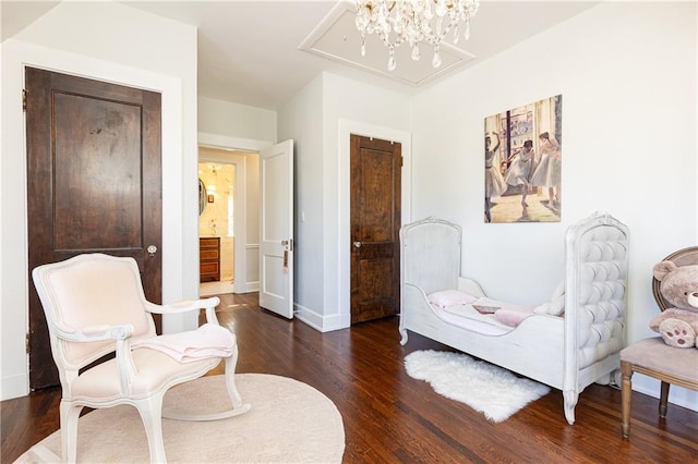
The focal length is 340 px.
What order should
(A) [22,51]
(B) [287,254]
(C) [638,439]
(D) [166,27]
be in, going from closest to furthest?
(C) [638,439] < (A) [22,51] < (D) [166,27] < (B) [287,254]

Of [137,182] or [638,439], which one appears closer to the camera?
[638,439]

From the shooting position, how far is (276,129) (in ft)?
15.2

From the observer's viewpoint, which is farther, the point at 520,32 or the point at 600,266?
the point at 520,32

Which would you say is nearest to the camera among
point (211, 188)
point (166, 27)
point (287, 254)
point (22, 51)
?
point (22, 51)

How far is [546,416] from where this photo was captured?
192 cm

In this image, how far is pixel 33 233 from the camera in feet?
7.11

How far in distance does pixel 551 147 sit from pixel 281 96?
2986 millimetres

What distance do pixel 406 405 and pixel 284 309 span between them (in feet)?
7.33

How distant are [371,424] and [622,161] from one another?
7.81 feet

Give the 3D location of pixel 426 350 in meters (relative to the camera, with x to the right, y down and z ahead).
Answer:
(0.68, 1.03, 2.92)

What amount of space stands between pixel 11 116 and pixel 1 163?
0.31 metres

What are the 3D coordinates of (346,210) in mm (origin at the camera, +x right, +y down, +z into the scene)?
(-30, -231, 3662)

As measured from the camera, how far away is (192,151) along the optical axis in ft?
8.86

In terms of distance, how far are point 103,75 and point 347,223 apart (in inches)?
93.5

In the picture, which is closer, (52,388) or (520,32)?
(52,388)

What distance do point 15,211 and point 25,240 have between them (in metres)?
0.18

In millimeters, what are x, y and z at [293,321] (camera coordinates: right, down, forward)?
(-631, 1030, 3854)

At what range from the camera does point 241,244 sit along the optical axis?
5629 millimetres

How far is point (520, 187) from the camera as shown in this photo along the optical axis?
2896mm

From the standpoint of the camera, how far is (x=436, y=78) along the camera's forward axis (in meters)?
3.62

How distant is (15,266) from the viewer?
2119 mm

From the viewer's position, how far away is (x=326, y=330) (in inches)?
138
